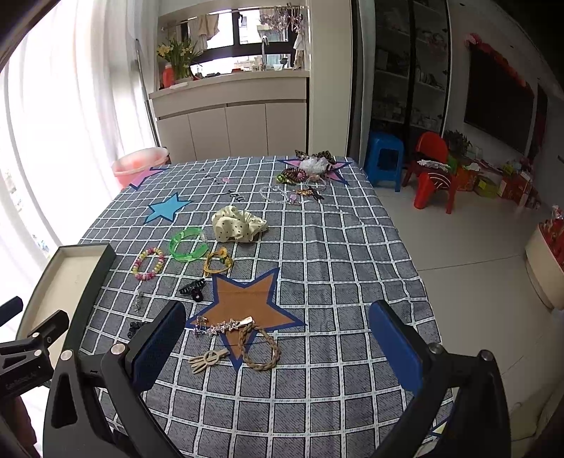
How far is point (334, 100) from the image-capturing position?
1158 mm

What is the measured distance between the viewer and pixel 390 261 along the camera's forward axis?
0.338 metres

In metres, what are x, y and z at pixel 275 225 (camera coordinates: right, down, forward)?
(0.000, -0.028, 0.412)

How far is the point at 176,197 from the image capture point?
0.513 meters

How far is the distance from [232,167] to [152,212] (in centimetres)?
28.2

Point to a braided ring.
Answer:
[259, 347]

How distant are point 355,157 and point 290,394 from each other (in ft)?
5.186

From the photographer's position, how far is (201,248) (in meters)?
0.371

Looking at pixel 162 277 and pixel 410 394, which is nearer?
pixel 410 394

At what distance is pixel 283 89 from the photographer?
1.217m

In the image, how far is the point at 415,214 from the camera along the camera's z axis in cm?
137.2

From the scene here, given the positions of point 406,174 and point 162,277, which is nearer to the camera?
point 162,277

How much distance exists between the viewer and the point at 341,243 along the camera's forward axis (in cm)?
37.2

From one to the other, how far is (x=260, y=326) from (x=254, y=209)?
263mm

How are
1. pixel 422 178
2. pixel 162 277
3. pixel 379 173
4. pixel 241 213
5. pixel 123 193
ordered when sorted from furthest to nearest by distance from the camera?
pixel 379 173
pixel 422 178
pixel 123 193
pixel 241 213
pixel 162 277

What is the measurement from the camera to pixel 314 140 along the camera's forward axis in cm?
136.3

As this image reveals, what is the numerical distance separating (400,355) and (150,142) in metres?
1.792

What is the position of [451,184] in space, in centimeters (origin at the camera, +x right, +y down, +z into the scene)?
(133.0, -42.6, 119.9)

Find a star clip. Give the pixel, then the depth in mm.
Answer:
[226, 325], 257 mm
